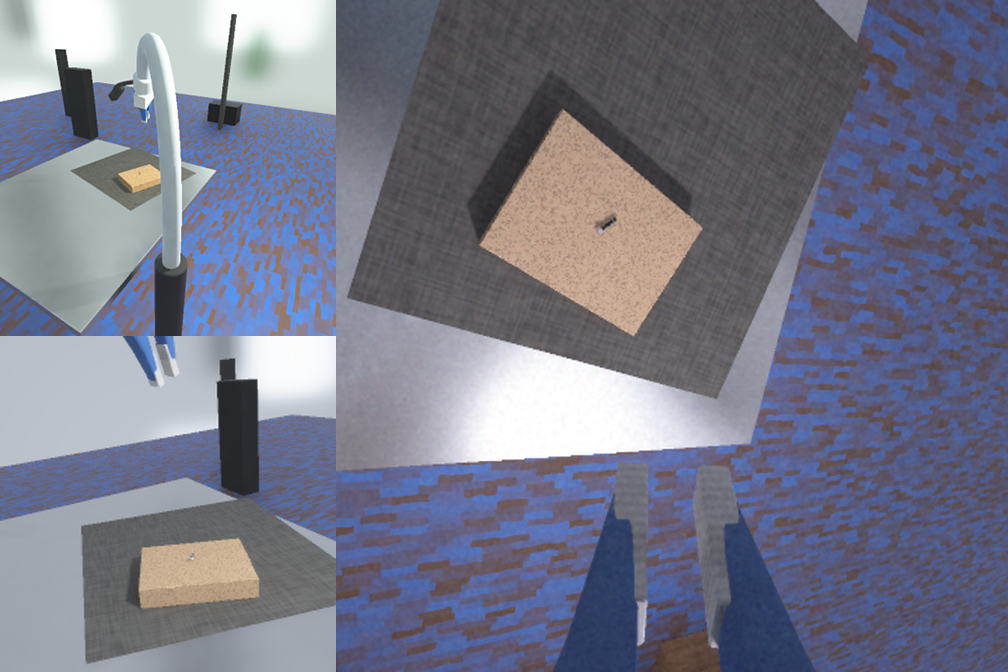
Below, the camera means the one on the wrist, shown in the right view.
Tell me the sideways distance I'd have to cover to line up with the box at (572, 216). Tell me briefly.
For the box at (572, 216): 7.3 cm to the left.
how much further forward from the gripper tips to the box at (572, 216)
Tell me briefly.
The box at (572, 216): 26.3 cm.
